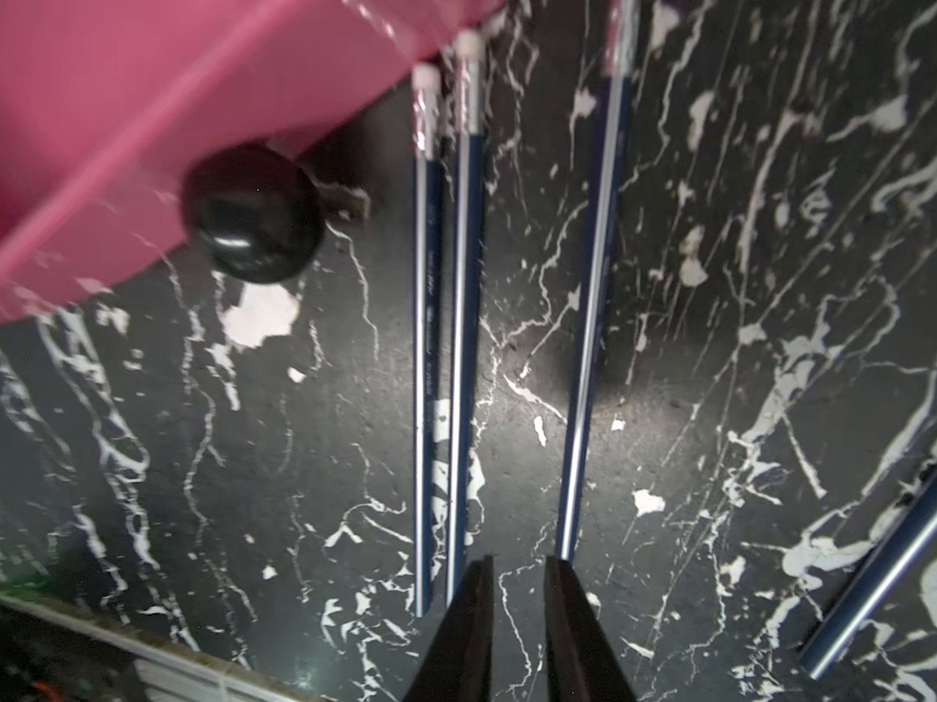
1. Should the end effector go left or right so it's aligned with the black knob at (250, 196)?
Left.
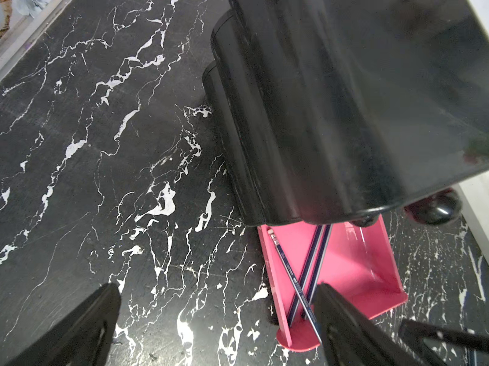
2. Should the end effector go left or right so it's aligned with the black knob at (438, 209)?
Right.
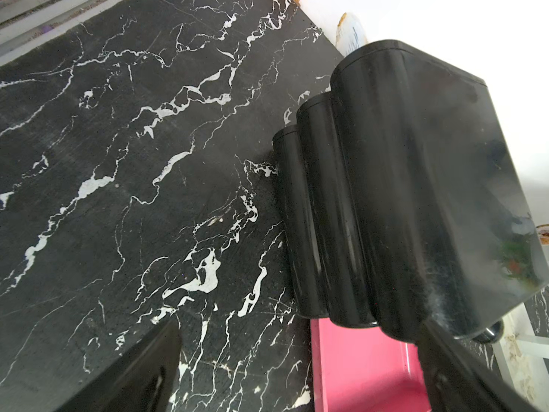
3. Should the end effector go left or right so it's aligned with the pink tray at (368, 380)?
Right.
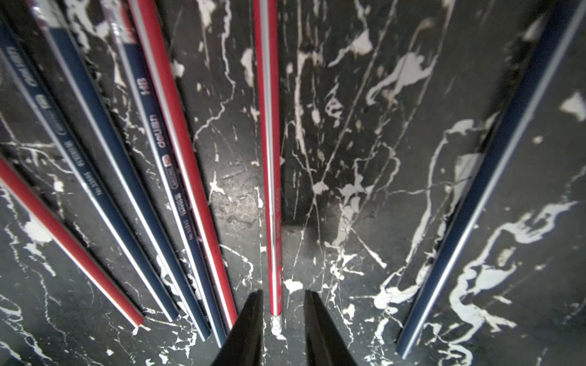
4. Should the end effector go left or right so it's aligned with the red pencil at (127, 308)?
Left.
